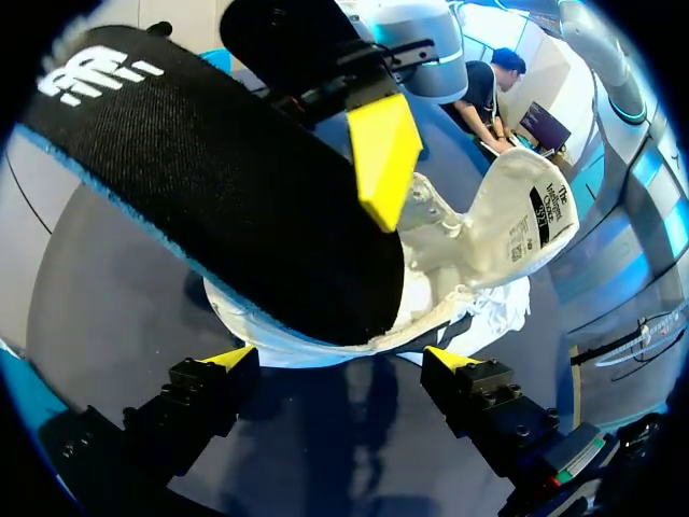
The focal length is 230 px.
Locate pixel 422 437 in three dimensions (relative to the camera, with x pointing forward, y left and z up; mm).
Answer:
(148, -70, -153)

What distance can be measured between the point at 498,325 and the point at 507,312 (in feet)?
0.04

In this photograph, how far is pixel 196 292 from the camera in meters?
0.18

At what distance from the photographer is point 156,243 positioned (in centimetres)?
19.7

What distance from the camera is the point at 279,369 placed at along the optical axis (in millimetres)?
164

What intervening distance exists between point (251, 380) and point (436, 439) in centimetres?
17.2

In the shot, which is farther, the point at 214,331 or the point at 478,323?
the point at 214,331

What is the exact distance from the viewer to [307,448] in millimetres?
134

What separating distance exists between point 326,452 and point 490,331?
16.6cm

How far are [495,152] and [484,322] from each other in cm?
114.7

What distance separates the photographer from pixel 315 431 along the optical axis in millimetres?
143

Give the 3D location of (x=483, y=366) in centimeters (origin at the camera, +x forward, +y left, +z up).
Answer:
(7.0, -5.5, -4.0)

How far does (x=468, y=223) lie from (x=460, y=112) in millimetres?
1260

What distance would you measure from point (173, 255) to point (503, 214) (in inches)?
11.40

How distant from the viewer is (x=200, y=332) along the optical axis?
0.17 meters

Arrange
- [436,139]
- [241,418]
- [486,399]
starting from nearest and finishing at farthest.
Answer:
[486,399]
[241,418]
[436,139]

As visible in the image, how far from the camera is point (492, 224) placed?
0.12 metres

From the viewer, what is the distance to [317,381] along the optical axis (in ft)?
0.54

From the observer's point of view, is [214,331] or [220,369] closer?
[220,369]

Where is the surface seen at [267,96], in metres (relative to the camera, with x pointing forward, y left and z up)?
(0.104, 0.045, 0.100)

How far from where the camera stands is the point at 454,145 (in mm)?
413

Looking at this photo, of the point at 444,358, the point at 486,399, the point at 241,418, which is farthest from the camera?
the point at 241,418
